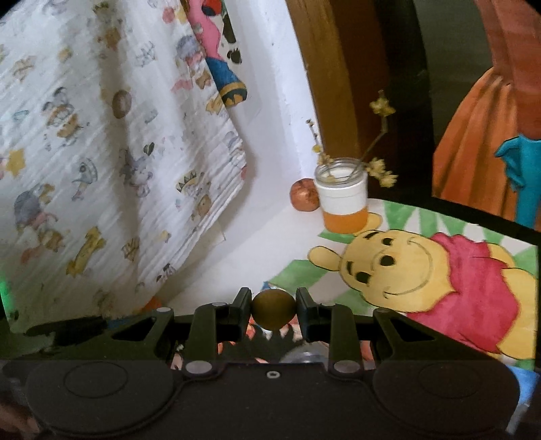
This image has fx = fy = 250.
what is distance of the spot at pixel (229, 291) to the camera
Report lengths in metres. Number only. 0.374
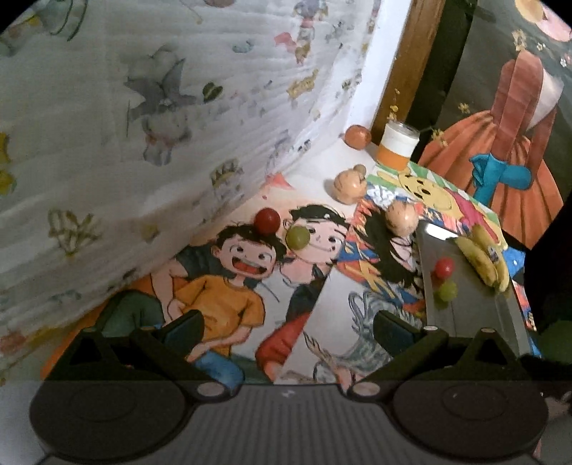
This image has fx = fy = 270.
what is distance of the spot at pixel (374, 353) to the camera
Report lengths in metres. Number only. 0.215
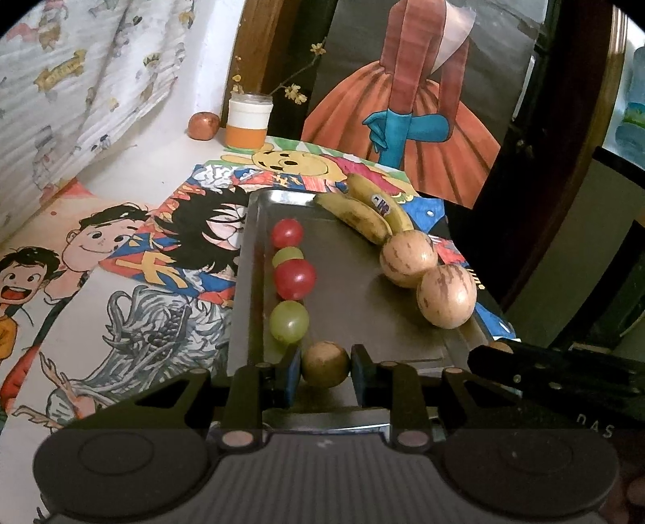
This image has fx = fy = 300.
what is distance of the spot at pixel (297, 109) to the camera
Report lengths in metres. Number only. 0.736
